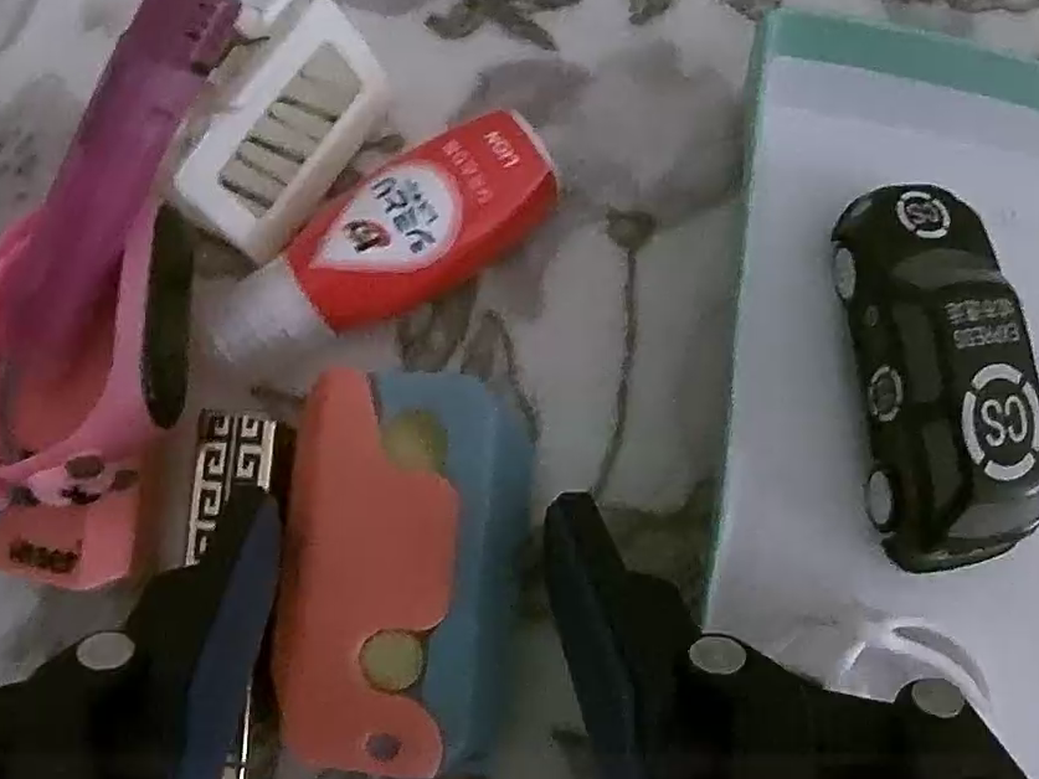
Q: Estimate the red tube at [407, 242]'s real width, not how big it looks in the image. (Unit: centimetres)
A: 2.5 cm
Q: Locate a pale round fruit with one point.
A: no pale round fruit visible
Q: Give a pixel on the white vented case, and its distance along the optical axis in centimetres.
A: [283, 149], 15.1 cm
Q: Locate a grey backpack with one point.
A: can't see any grey backpack
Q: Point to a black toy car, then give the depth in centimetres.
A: [941, 391], 10.1 cm
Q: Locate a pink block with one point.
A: [53, 546]
